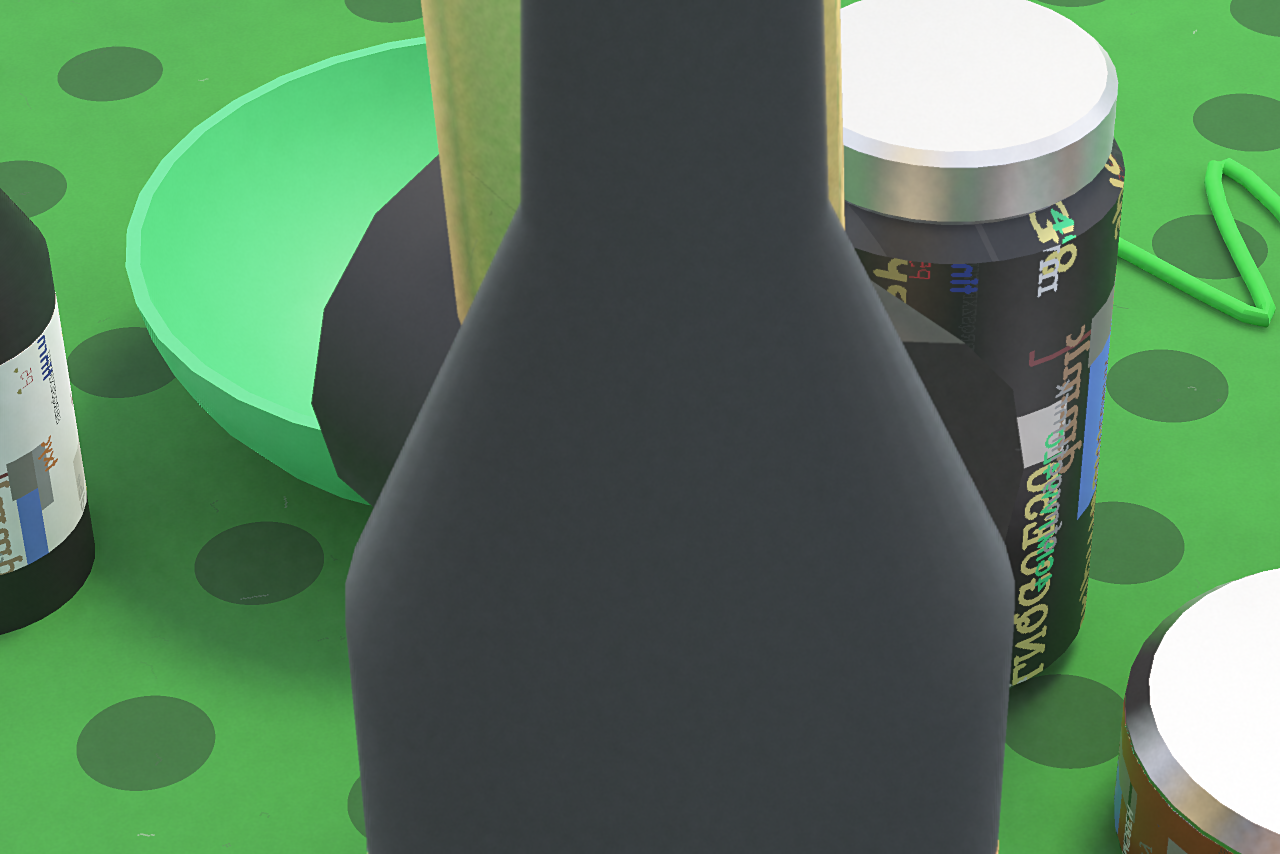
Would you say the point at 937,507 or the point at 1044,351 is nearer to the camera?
the point at 937,507

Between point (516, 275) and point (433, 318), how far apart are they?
144mm

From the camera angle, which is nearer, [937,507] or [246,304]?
[937,507]

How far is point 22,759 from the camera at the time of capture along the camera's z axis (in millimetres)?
611

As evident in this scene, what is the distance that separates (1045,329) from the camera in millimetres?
563

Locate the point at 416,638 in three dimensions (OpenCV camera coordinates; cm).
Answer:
(-2.4, 2.3, 34.2)

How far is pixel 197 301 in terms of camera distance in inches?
26.99

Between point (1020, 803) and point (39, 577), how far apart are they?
0.199 metres

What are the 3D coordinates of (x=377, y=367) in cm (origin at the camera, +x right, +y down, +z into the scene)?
(-3.9, -0.9, 47.9)

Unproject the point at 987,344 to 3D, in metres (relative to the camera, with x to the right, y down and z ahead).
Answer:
(0.061, -0.014, 0.560)

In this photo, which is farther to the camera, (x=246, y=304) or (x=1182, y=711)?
(x=246, y=304)

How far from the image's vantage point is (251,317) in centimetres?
69.8

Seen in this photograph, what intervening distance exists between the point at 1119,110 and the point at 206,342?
9.63 inches

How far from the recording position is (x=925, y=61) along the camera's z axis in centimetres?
56.4

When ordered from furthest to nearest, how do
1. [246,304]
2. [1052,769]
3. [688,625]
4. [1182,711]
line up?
1. [246,304]
2. [1052,769]
3. [1182,711]
4. [688,625]

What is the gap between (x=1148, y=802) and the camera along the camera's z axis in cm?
56.1

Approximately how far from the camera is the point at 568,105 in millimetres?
311

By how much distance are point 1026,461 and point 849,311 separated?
255 mm

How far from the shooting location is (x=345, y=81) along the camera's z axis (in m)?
0.723

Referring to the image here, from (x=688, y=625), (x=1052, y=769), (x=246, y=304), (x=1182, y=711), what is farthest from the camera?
(x=246, y=304)

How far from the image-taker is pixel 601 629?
32.9 cm

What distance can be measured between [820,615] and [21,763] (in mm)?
315

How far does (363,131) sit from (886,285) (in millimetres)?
207
